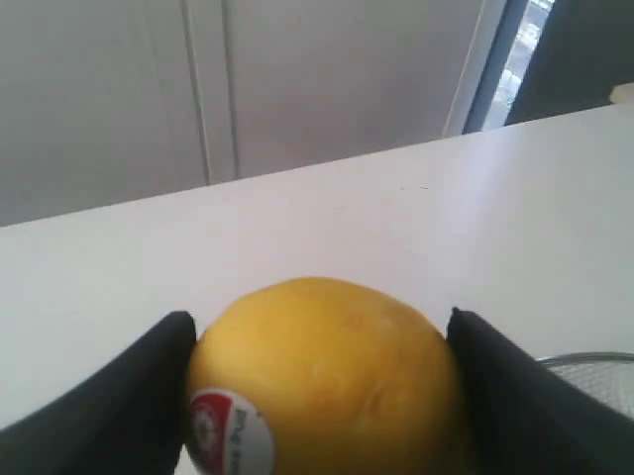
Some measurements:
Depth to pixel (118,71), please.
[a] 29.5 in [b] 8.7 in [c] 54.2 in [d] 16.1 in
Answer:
a
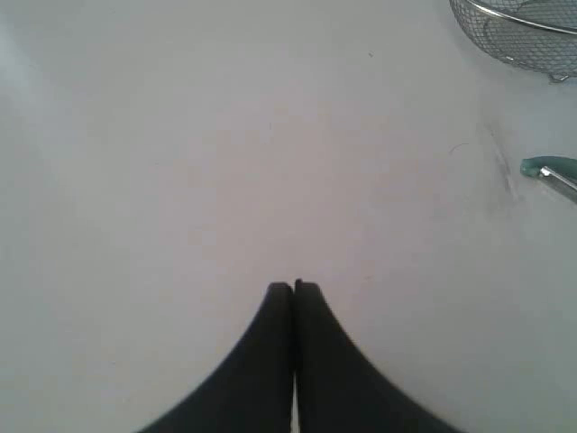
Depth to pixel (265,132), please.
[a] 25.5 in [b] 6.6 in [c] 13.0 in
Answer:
c
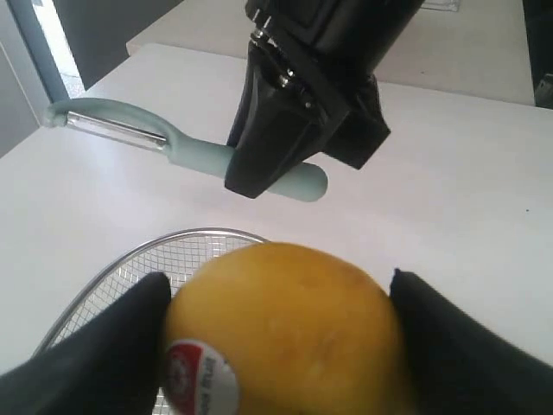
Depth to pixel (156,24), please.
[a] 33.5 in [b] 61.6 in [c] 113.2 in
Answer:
a
